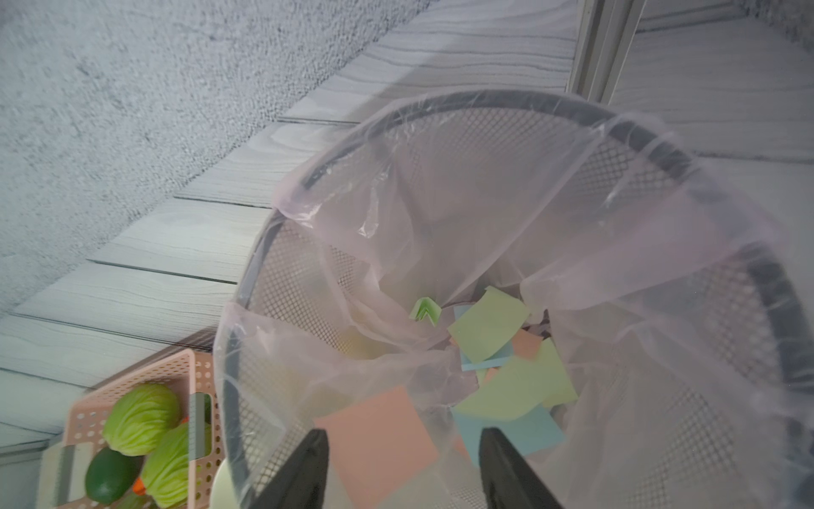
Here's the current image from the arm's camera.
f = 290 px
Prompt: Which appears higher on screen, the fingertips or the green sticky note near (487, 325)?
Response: the green sticky note near (487, 325)

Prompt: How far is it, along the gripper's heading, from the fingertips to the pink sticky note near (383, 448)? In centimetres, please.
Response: 5.4

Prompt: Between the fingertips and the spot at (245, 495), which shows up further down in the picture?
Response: the spot at (245, 495)

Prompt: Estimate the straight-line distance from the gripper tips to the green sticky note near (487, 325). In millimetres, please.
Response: 212

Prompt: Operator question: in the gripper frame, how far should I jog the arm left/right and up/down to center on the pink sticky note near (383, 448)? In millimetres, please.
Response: left by 15 and down by 96

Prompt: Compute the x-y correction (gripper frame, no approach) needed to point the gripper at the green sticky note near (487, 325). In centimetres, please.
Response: right by 8.3 and down by 9.4

